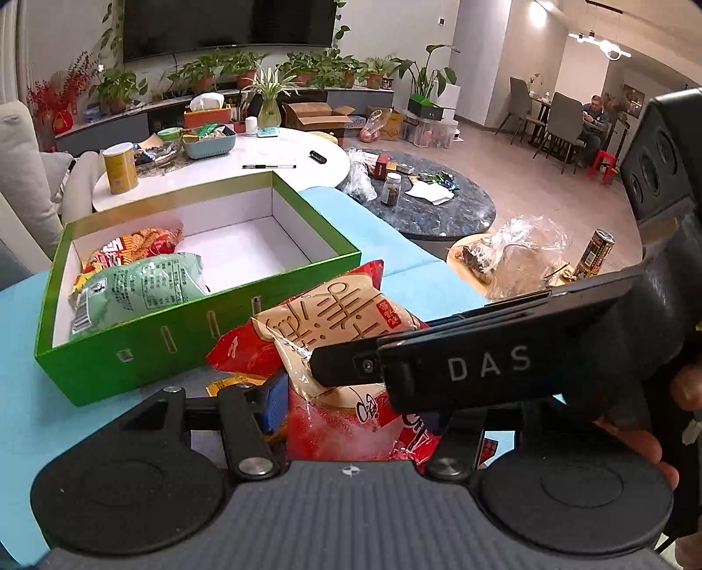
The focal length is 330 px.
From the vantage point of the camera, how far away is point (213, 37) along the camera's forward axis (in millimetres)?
1610

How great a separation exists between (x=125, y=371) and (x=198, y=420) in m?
0.17

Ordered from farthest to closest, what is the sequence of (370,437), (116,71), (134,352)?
(116,71)
(134,352)
(370,437)

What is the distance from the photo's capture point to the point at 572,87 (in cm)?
348.5

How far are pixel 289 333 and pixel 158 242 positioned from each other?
0.725ft

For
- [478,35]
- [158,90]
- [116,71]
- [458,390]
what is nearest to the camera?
[458,390]

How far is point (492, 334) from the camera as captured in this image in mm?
70

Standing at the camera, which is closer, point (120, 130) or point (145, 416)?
point (145, 416)

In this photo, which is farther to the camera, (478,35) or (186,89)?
(478,35)

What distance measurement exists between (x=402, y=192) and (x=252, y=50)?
6.260 ft

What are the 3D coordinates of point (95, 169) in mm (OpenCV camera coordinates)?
(-728, -358, 679)

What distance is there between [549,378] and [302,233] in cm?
32.2

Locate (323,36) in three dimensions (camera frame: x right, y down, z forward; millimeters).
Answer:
(-212, -2038, 2004)

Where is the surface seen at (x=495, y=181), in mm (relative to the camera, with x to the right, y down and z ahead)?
(1148, -892, 2316)

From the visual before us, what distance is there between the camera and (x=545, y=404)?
0.08 m

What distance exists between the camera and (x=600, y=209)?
252.0 cm

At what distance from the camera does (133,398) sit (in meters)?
0.21

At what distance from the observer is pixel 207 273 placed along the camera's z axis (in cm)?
33.2

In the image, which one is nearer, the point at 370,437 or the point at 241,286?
the point at 370,437

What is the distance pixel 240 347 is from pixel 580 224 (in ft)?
8.95

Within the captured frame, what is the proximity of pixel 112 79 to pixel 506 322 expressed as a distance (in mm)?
2389

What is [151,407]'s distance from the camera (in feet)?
0.27

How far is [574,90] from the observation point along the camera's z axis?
11.385 ft
